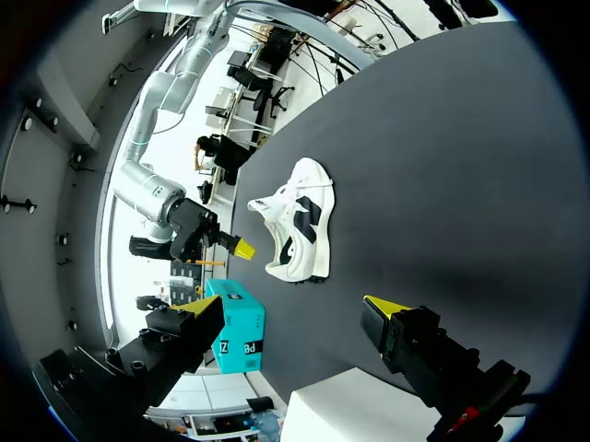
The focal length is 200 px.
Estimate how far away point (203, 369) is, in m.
2.435
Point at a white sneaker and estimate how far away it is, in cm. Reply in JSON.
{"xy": [296, 214], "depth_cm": 38.1}
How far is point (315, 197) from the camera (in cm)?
39.4
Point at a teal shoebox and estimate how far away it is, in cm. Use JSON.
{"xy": [236, 347], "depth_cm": 55.9}
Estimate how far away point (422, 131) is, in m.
0.241
